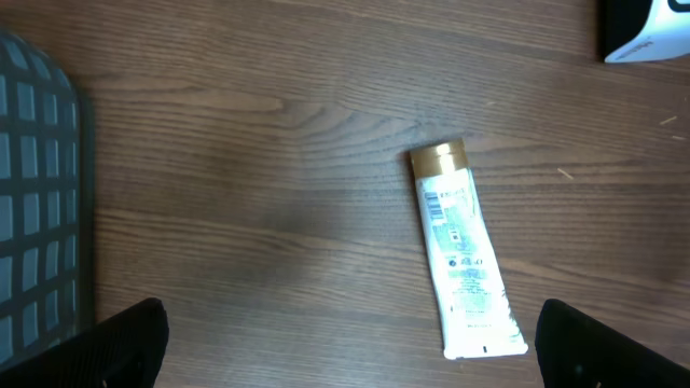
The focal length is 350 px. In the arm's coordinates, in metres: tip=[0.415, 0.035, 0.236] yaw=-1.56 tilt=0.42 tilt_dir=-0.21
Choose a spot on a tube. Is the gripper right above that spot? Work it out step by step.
Tube: pixel (482, 334)
Spot straight below the gripper: (321, 219)
Offset right in the picture ~ 0.146 m
Offset up in the picture ~ -0.102 m
Picture right, in the arm's axes = (cos(yaw), sin(yaw)) = (cos(-1.56), sin(-1.56)) = (0.011, -1.000)
Picture up, in the arm's axes = (-sin(yaw), cos(yaw)) = (1.000, 0.011)
Move = offset right * picture right + offset up * picture up = 0.146 * (0.011, -1.000) + (-0.102) * (1.000, 0.011) = (-0.100, -0.147) m
Goal = tip + move = (0.415, 0.035) + (-0.100, -0.147) = (0.315, -0.112) m
Distance to move = sqrt((-0.100)**2 + (-0.147)**2) = 0.178 m
Lined up (within 0.02 m)? 0.178 >= 0.02, so no
